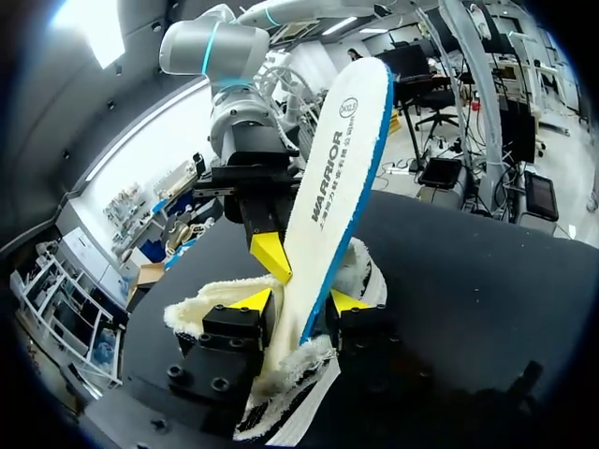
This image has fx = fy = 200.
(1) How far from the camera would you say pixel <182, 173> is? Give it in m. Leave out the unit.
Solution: 3.75
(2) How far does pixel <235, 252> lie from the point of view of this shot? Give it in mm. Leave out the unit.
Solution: 355
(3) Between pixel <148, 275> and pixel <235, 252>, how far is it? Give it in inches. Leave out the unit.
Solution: 46
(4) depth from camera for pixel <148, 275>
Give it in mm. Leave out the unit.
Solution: 999
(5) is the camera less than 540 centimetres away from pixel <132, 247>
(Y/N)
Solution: Y
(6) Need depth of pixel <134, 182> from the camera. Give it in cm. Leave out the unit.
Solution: 314
